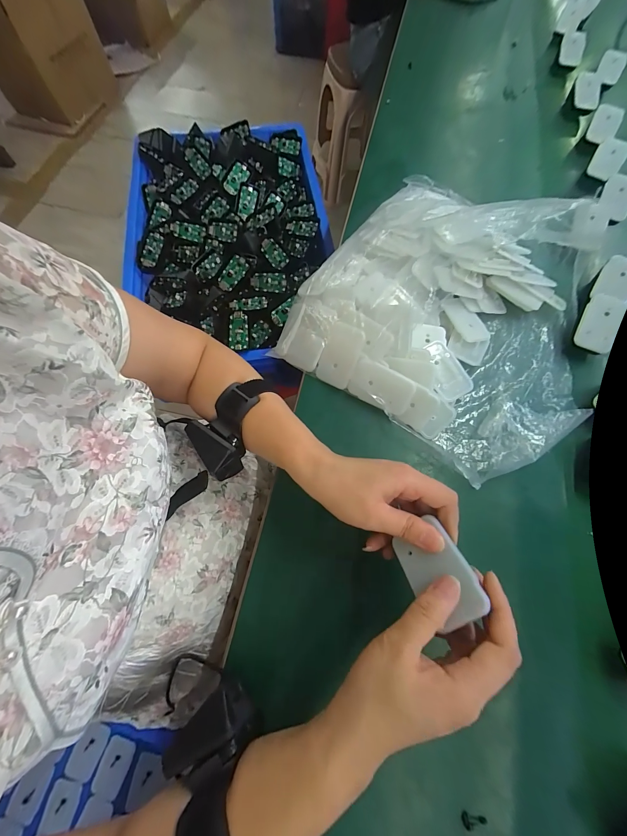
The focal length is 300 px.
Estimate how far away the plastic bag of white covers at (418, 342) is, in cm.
36.1
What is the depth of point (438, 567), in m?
0.211
